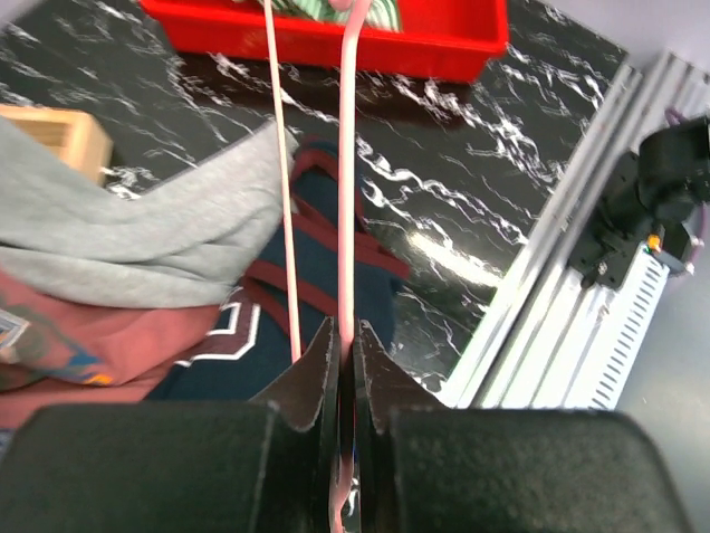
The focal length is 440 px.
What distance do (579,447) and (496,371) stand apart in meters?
0.480

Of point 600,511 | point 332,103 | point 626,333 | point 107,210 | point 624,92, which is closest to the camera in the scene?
point 600,511

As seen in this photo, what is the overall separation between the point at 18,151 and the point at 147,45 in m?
0.293

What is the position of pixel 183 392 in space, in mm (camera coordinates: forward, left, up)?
(352, 140, -103)

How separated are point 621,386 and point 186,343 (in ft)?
1.537

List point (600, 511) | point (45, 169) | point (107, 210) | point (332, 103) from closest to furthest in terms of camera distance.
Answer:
point (600, 511), point (45, 169), point (107, 210), point (332, 103)

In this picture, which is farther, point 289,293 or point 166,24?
point 166,24

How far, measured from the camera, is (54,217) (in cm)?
38.8

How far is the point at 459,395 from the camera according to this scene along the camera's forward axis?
0.467 m

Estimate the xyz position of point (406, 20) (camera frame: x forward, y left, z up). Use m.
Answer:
(0.628, -0.075, 0.355)

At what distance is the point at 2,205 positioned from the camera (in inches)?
13.45

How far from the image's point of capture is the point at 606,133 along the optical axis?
60.3 cm

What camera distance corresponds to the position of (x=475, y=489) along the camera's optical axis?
3.0 cm

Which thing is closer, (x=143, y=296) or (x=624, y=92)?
(x=143, y=296)

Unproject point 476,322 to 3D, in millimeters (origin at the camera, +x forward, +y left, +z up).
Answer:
(495, -138, -64)

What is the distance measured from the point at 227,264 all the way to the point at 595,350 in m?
0.422

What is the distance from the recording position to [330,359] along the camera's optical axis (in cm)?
10.4

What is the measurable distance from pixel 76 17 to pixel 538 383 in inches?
29.08

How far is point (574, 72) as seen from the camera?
63.1 centimetres

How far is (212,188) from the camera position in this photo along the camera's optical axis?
0.501 m

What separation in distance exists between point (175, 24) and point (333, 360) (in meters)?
0.555

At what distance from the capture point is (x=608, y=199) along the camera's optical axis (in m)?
0.543
